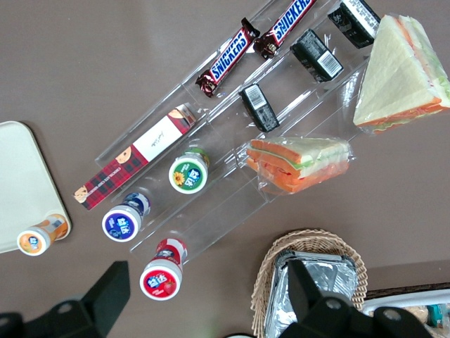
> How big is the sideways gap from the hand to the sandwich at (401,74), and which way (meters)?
Roughly 0.210 meters right for the sandwich at (401,74).
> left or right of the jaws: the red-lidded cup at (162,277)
From what I can see, left.
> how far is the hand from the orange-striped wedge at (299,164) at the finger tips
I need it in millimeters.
My estimate: 179 millimeters.
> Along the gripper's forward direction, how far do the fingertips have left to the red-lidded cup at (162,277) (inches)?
The red-lidded cup at (162,277) is 8.6 inches ahead.
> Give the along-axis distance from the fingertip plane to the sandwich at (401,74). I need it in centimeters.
17.8 centimeters forward.
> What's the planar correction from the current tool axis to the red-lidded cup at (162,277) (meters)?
You'd move 0.086 meters left and 0.131 meters down.
